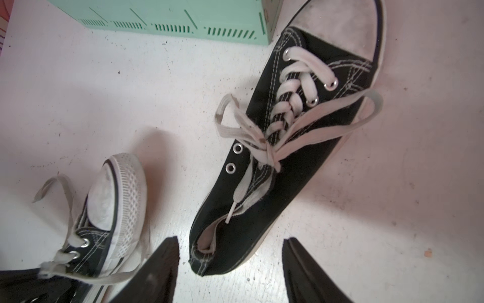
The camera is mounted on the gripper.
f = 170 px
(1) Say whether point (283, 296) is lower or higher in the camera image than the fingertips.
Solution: lower
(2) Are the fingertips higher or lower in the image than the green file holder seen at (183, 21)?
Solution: lower
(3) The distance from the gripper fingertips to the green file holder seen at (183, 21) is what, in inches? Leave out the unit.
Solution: 8.5
